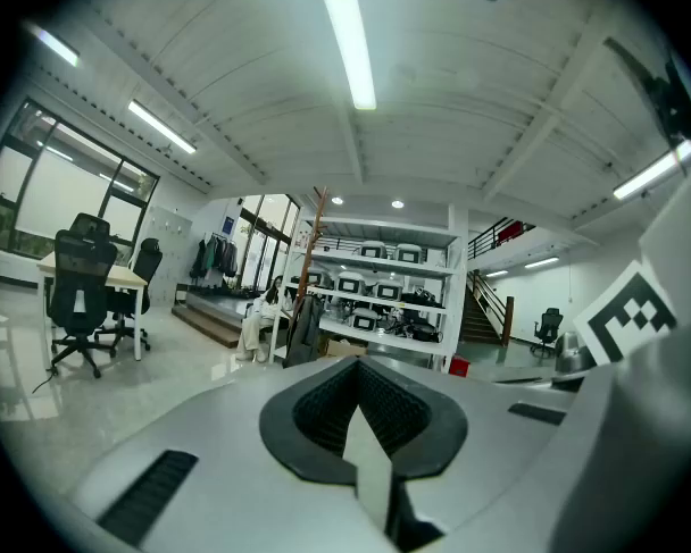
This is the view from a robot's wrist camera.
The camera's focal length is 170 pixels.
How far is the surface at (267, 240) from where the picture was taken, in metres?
approx. 6.13m
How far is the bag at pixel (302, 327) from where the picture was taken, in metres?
approx. 0.86m
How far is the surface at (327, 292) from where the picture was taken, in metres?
approx. 1.80m
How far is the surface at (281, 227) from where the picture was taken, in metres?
approx. 6.63m
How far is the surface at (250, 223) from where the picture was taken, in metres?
approx. 5.29m
